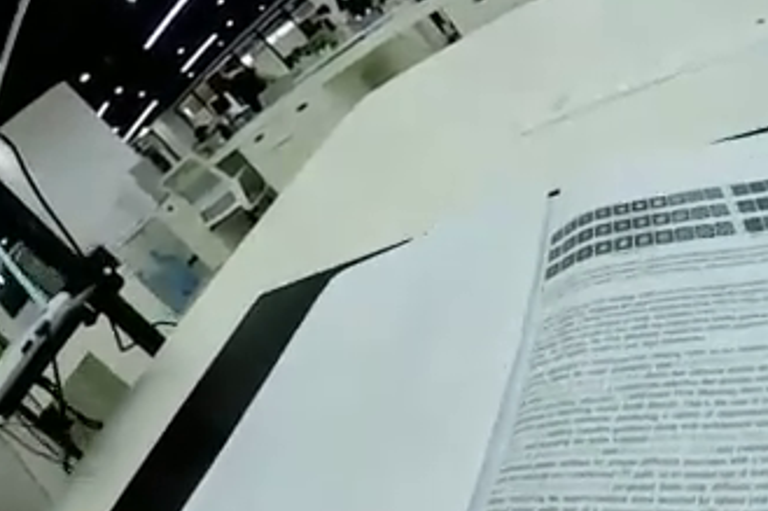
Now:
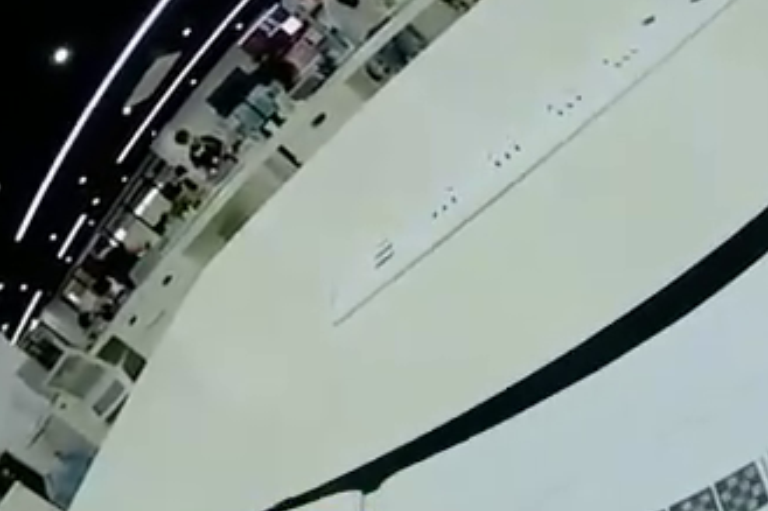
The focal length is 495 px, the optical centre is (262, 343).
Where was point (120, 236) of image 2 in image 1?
[247, 61]
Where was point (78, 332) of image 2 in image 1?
[189, 145]
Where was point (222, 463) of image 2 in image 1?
[423, 206]
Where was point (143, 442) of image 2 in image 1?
[320, 206]
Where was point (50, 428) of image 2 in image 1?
[148, 229]
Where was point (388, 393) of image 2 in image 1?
[561, 169]
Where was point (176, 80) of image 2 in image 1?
out of view
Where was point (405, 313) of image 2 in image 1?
[573, 134]
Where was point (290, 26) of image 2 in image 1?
out of view
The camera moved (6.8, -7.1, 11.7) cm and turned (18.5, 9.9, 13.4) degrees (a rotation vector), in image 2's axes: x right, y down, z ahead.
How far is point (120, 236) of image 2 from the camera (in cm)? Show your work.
In image 1: (247, 61)
Lens distortion: too large to triangulate
Depth by eye ≈ 506.3 cm
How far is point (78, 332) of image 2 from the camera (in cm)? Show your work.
In image 1: (189, 145)
Lens distortion: too large to triangulate
Depth by eye ≈ 490.1 cm
